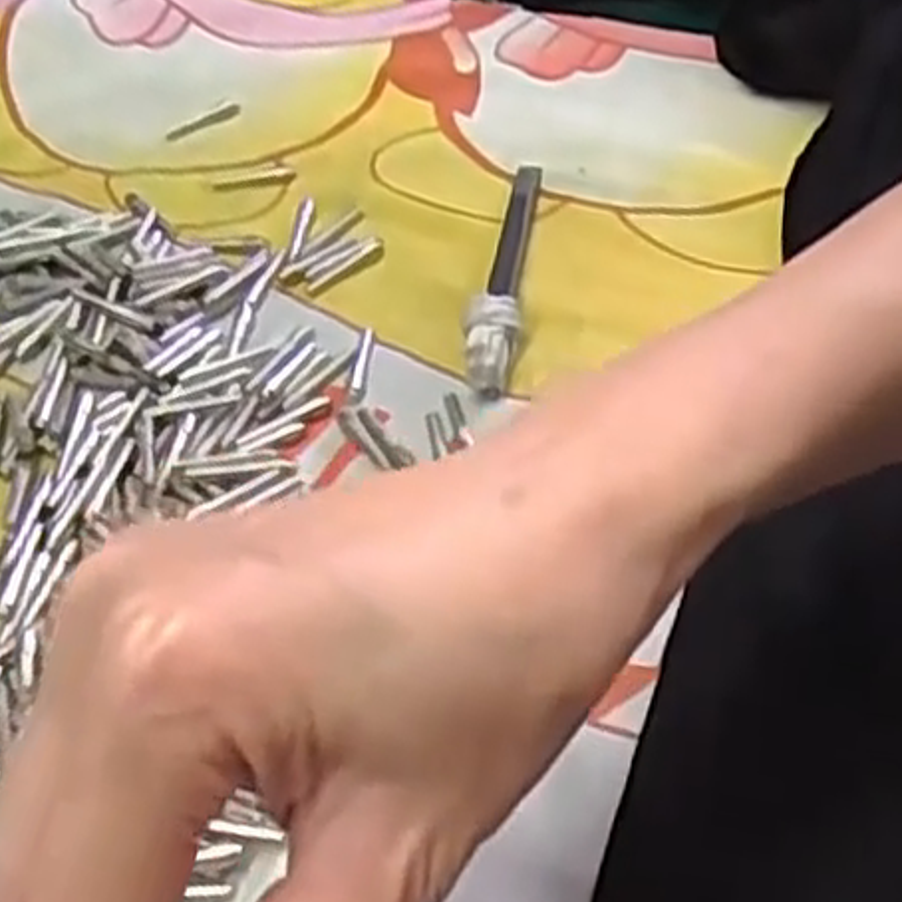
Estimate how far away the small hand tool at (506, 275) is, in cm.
42.8
